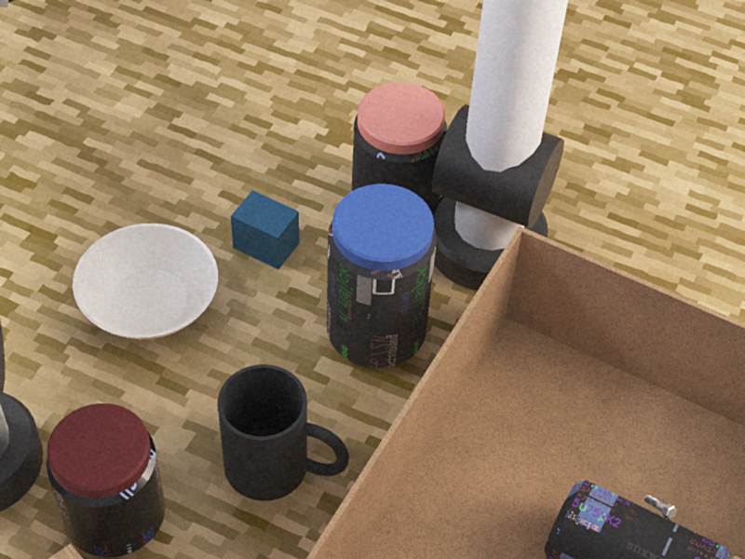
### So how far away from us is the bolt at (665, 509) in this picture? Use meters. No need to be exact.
1.0 metres

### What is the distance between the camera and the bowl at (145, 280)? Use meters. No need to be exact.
1.2 metres

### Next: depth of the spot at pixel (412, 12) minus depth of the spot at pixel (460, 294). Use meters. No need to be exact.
0.2 metres

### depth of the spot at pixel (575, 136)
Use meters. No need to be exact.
1.3 metres

